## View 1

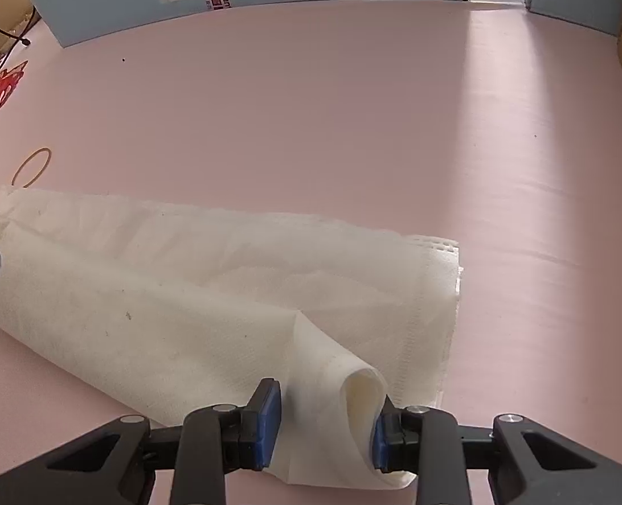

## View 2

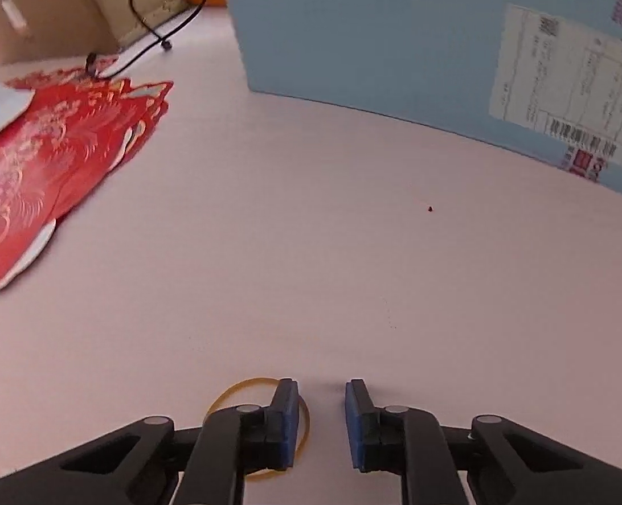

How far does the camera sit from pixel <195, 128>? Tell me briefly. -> Close to 0.299 metres.
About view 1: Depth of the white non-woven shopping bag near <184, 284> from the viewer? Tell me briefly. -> Roughly 0.183 metres.
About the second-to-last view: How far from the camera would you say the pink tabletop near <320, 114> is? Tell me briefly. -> Somewhere near 0.259 metres.
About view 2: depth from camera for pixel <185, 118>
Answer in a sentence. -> Its depth is about 0.311 metres.
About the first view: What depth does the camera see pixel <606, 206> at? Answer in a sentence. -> It's 0.190 metres away.
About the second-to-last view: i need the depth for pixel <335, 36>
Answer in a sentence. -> I'd estimate 0.305 metres.
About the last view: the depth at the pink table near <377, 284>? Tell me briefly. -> Estimated at 0.200 metres.
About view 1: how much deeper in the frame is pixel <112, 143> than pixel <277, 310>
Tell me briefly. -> 0.126 metres behind.
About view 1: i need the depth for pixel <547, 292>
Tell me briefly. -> Roughly 0.175 metres.
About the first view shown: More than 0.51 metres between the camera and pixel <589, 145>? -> no
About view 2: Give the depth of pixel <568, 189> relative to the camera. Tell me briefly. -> Looks like 0.222 metres.
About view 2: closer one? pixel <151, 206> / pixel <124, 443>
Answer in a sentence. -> It looks like pixel <124, 443> is nearer.
